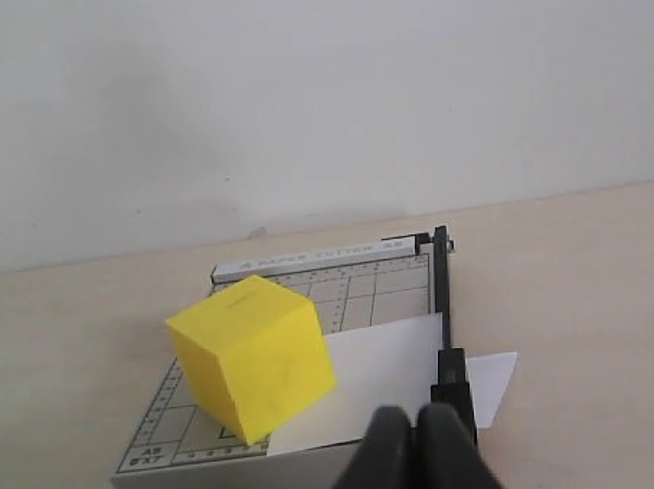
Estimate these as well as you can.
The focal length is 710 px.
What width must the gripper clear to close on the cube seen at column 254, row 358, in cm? 8 cm
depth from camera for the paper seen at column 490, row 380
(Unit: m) 0.46 m
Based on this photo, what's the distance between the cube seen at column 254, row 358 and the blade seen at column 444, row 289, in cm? 16 cm
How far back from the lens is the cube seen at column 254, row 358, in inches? 15 in
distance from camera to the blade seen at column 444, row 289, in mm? 486 mm
